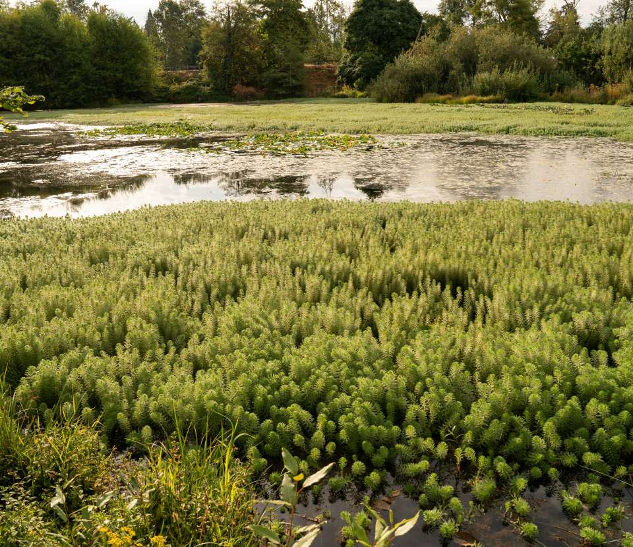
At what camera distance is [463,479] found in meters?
3.33

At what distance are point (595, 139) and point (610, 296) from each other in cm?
1603

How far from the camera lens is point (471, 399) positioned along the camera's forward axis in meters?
3.91

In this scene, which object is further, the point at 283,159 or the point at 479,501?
the point at 283,159

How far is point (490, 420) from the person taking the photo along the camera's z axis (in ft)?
12.0

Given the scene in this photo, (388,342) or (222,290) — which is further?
(222,290)

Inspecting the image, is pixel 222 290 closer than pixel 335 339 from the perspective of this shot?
No

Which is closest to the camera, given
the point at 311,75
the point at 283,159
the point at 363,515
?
the point at 363,515

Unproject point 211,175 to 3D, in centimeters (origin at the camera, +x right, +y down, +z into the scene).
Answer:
(-269, -250, 1427)

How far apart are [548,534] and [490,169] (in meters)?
12.2

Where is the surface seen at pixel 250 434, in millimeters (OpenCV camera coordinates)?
(-427, 1049, 3635)

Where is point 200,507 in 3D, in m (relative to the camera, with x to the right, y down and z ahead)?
(-0.56, 1.13, 2.71)

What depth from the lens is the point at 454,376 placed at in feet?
13.1

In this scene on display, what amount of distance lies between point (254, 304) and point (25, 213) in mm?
7724

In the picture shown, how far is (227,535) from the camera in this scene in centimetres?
269

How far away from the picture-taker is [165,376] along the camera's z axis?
4277 mm

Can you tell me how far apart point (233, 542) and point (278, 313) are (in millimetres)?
2714

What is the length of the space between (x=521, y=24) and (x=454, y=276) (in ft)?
232

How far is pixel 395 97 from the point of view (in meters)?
41.3

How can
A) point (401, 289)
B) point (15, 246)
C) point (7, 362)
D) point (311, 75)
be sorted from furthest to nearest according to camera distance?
1. point (311, 75)
2. point (15, 246)
3. point (401, 289)
4. point (7, 362)

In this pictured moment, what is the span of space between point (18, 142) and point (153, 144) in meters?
7.20

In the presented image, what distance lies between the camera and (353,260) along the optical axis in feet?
21.9

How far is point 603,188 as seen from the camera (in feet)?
36.8
